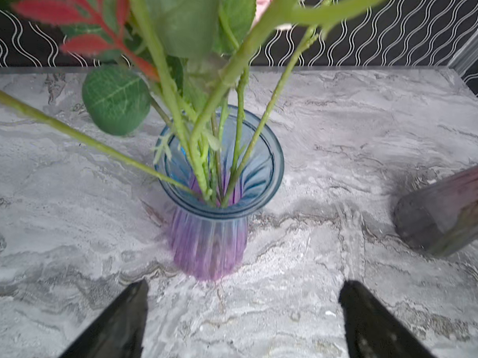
Input: If we want the blue vase at [217, 239] and the purple vase at [452, 211] less likely to touch, which way should the purple vase at [452, 211] be nudged sideways in the picture, left or right?
Output: right
Input: On which side of the purple vase at [452, 211], left or right as the camera sees it, should a brace go so it doesn't tip when the gripper pushes it sideways?
Output: right
